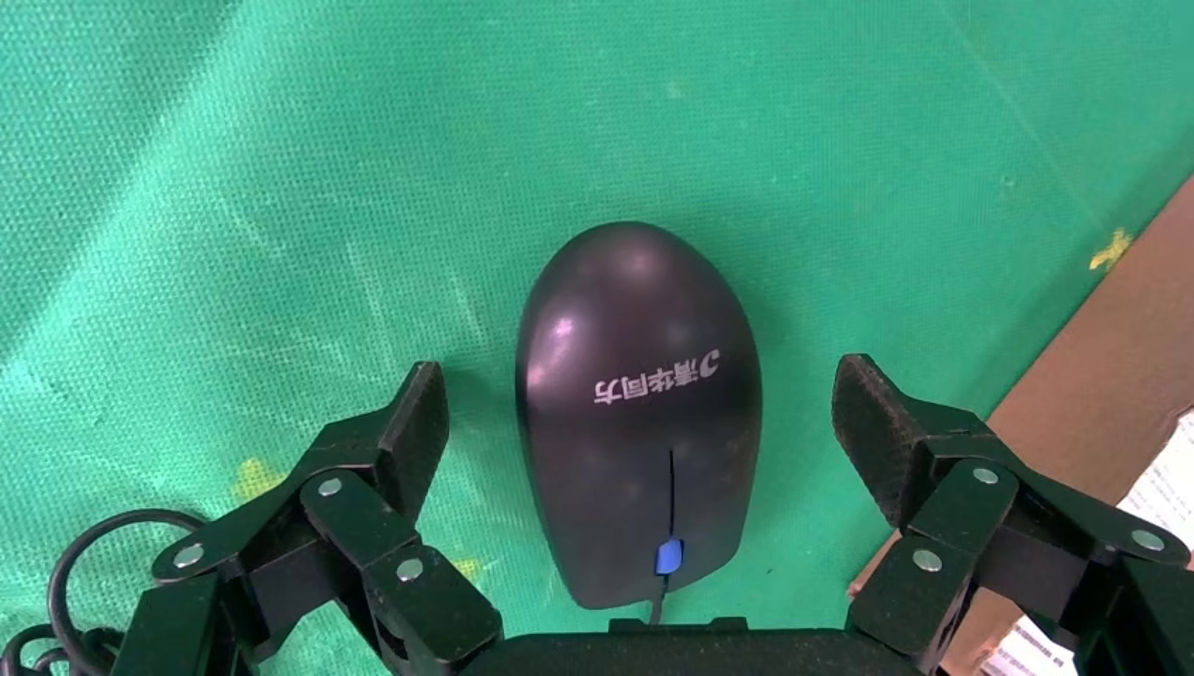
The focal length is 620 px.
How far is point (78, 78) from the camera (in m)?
0.110
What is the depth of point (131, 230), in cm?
11.9
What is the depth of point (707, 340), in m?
0.137
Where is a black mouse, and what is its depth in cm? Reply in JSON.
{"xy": [635, 369], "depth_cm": 13.1}
